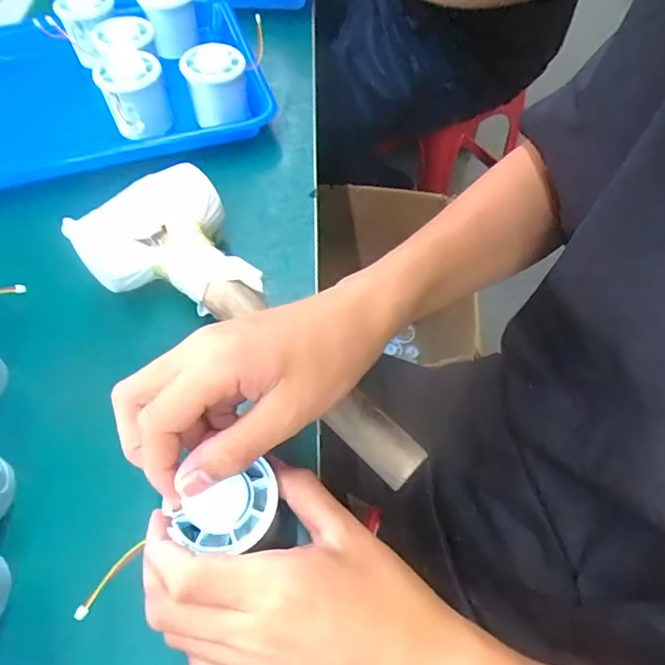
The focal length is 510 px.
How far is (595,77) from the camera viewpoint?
269mm

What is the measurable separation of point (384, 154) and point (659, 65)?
0.86 m

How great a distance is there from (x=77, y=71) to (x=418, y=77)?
60.5 cm

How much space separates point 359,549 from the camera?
243 millimetres

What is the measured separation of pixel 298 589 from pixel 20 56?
2.023 feet

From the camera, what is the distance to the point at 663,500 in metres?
0.27

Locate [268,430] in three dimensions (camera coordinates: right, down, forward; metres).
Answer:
(-0.030, 0.046, 0.236)

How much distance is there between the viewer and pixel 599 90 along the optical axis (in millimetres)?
267

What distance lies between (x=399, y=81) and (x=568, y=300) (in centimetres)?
74.8

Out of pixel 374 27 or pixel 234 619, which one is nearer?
pixel 234 619

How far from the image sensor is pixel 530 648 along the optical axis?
36.7 centimetres

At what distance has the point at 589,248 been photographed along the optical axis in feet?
0.91

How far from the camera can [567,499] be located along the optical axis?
1.126 ft

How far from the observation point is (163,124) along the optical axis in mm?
471

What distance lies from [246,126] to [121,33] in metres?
0.16

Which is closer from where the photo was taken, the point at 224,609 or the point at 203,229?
the point at 224,609

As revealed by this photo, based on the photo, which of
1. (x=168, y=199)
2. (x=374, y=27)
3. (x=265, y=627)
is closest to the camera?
(x=265, y=627)

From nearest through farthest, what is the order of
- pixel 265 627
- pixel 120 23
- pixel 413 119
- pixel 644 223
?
pixel 265 627, pixel 644 223, pixel 120 23, pixel 413 119

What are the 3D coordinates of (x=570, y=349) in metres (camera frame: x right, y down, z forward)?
(0.152, 0.011, 0.323)

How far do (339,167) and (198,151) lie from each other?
1.965 ft

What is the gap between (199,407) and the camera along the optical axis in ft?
0.76

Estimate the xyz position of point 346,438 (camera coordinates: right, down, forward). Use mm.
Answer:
(8, 64, 304)

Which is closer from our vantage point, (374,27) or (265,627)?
(265,627)
